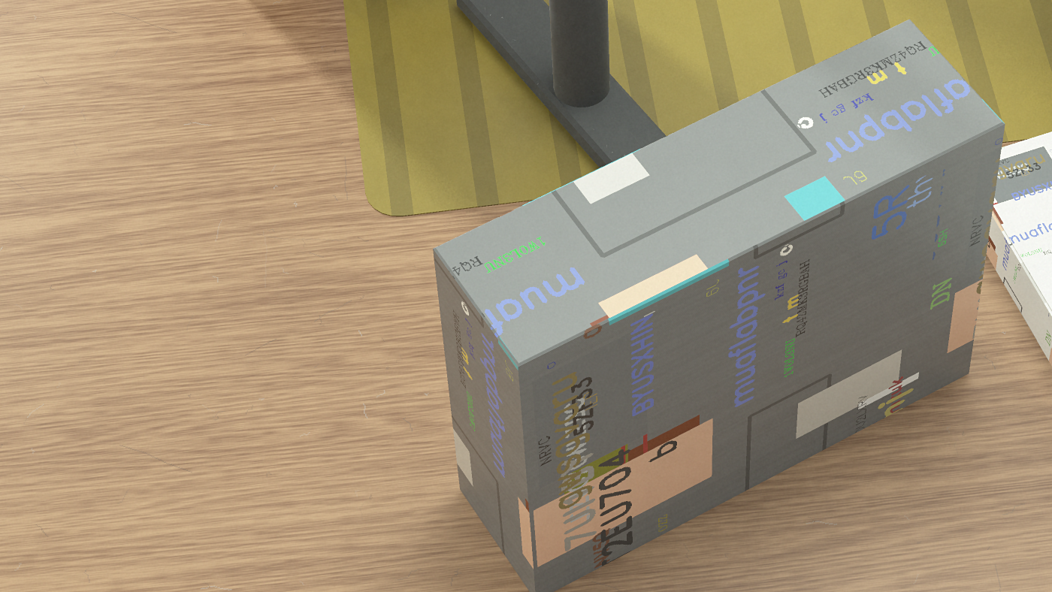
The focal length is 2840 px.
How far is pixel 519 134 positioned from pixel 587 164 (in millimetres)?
35

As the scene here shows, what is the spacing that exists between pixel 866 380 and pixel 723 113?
0.460 ft

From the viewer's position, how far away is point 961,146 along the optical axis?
102.5cm

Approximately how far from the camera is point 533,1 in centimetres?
127.3

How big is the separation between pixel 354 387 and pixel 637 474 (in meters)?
0.150

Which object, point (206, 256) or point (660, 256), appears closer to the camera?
point (660, 256)

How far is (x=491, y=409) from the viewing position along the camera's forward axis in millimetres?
1033

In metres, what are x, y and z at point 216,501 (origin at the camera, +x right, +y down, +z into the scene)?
(-0.124, 0.082, 1.136)

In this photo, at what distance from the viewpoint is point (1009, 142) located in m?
1.229

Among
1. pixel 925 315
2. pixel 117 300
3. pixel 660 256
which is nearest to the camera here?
pixel 660 256

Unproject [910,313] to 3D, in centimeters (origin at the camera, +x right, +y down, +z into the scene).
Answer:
(14.8, 0.7, 109.4)

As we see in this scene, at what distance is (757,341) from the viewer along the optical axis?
1.048 meters

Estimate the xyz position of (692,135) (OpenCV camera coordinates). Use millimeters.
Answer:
(60, -58, 1032)

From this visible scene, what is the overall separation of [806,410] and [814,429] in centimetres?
1.7

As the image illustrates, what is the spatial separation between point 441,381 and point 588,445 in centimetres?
14.3

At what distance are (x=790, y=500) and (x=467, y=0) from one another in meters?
0.293

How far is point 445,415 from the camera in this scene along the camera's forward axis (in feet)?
3.793

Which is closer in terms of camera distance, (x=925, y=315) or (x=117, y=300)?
(x=925, y=315)

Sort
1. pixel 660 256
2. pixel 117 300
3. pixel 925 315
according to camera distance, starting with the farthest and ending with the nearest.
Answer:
pixel 117 300, pixel 925 315, pixel 660 256

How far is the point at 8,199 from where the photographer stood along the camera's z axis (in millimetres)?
1234

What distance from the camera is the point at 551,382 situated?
99.3cm

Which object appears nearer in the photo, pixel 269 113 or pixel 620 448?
pixel 620 448

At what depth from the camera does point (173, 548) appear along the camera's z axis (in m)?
1.124
